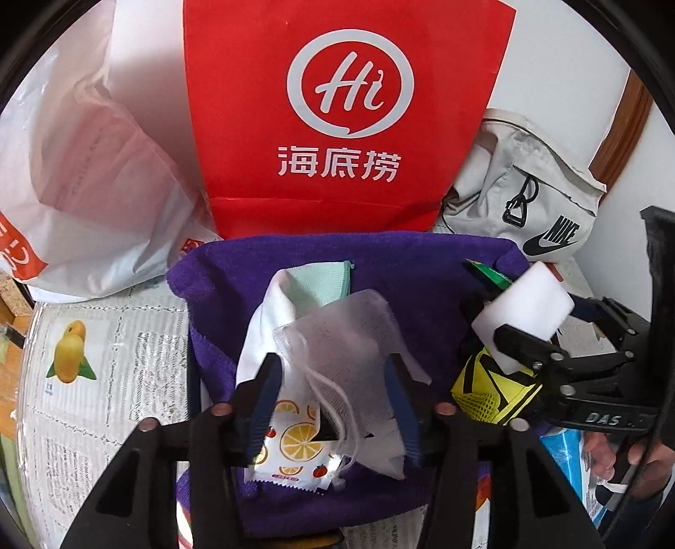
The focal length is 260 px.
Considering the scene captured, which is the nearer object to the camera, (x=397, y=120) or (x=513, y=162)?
(x=397, y=120)

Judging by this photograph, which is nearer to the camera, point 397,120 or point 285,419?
point 285,419

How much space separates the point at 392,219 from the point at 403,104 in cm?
11.5

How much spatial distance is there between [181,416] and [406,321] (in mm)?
197

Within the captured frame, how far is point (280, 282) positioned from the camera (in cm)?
16.7

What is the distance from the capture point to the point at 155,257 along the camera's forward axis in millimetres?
182

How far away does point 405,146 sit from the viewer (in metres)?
0.17

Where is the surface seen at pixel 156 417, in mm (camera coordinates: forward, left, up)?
(144, 132, -92)

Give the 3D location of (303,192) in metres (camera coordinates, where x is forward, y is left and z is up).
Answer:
(0.205, 0.024, 0.085)

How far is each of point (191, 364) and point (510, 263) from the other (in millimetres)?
318

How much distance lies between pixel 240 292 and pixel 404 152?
17.3 cm

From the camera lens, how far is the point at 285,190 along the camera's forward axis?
0.662 feet

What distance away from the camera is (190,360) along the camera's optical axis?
145mm

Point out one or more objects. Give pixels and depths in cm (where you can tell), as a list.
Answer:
- purple towel (422, 278): 24.2 cm
- lemon-print packet (295, 444): 13.0 cm
- white plastic bag (84, 168)
- red paper bag (338, 126): 15.6 cm
- white cloth (269, 312): 16.0 cm
- white mesh drawstring pouch (338, 333)

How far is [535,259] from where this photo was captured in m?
0.29

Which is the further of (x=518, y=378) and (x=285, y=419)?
(x=518, y=378)

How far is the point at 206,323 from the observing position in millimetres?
153

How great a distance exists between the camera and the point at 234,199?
0.20 m
